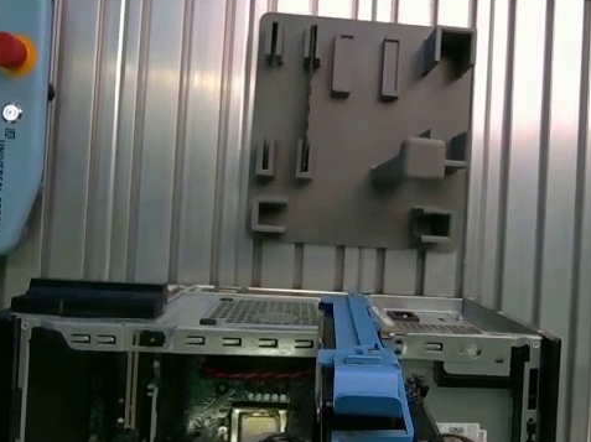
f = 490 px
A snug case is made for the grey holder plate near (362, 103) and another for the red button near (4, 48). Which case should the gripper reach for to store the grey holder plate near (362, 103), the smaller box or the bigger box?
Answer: The bigger box
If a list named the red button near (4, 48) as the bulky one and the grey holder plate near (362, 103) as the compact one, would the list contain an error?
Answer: Yes
